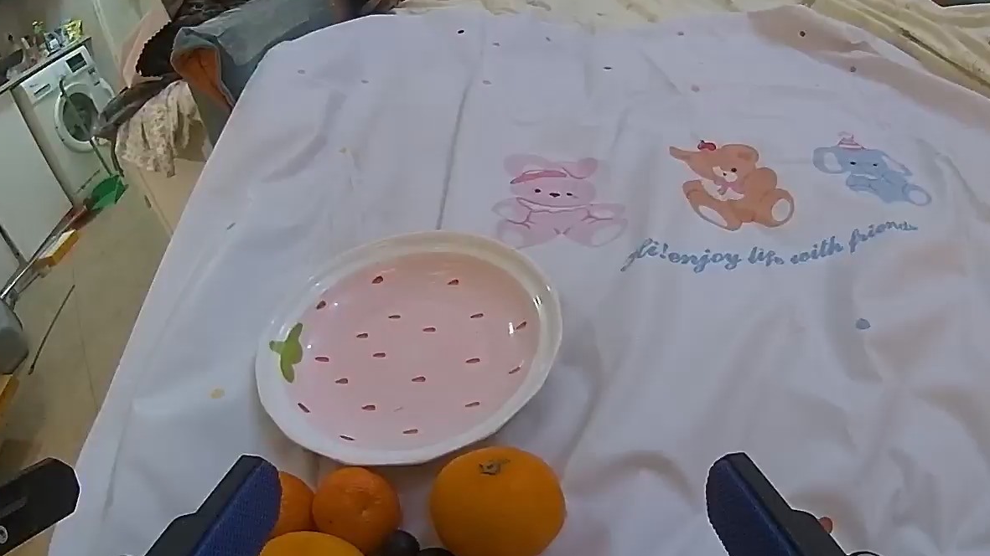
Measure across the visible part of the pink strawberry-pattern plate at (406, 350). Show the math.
Actual span ≈ 19.6 cm
Edges: (259, 392), (559, 305)
Span in pixels = √((559 − 259)² + (392 − 305)²) = 312 px
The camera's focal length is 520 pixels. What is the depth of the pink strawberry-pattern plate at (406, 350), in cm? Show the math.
Depth = focal length × actual span / span in pixels = 520 × 19.6 / 312 = 32.7 cm
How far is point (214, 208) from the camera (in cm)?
44.5
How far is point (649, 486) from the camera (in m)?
0.240
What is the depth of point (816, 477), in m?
0.217
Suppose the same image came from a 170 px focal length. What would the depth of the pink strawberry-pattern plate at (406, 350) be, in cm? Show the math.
Depth = focal length × actual span / span in pixels = 170 × 19.6 / 312 = 10.7 cm
